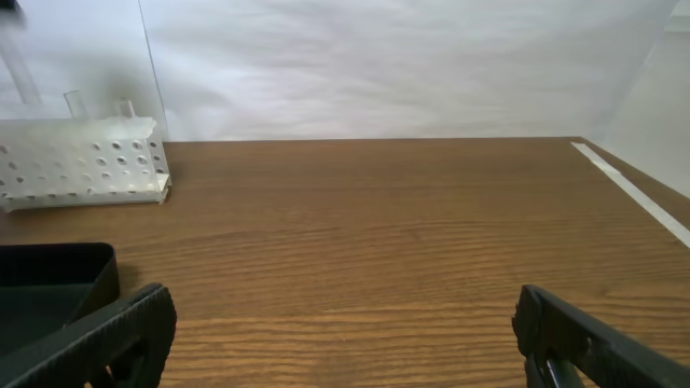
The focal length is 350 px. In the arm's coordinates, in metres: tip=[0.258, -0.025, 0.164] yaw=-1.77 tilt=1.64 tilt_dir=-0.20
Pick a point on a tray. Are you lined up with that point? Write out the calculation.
Tray: pixel (54, 274)
Going straight down, the gripper lands: below the picture
Offset right in the picture ≈ -0.267 m
Offset up in the picture ≈ 0.147 m
Picture right, in the arm's axes = (cos(yaw), sin(yaw)) = (cos(-1.77), sin(-1.77)) = (-0.198, -0.980)
Picture up, in the arm's axes = (-sin(yaw), cos(yaw)) = (0.980, -0.198)
Move = offset right × picture right + offset up × picture up = -0.267 × (-0.198, -0.980) + 0.147 × (0.980, -0.198) = (0.197, 0.233) m
New position = tip + move = (0.258, -0.025) + (0.197, 0.233) = (0.455, 0.208) m
Length of the move = √(0.197² + 0.233²) = 0.305 m
Lined up (within 0.02 m)? 0.305 ≥ 0.02, so no
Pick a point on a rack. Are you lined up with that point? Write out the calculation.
Rack: pixel (87, 162)
Going straight down, the gripper lands: below the picture
Offset right in the picture ≈ -0.312 m
Offset up in the picture ≈ 0.277 m
Picture right, in the arm's axes = (cos(yaw), sin(yaw)) = (cos(-1.77), sin(-1.77)) = (-0.198, -0.980)
Picture up, in the arm's axes = (-sin(yaw), cos(yaw)) = (0.980, -0.198)
Move = offset right × picture right + offset up × picture up = -0.312 × (-0.198, -0.980) + 0.277 × (0.980, -0.198) = (0.333, 0.251) m
New position = tip + move = (0.258, -0.025) + (0.333, 0.251) = (0.591, 0.226) m
Length of the move = √(0.333² + 0.251²) = 0.417 m
Lined up (within 0.02 m)? 0.417 ≥ 0.02, so no
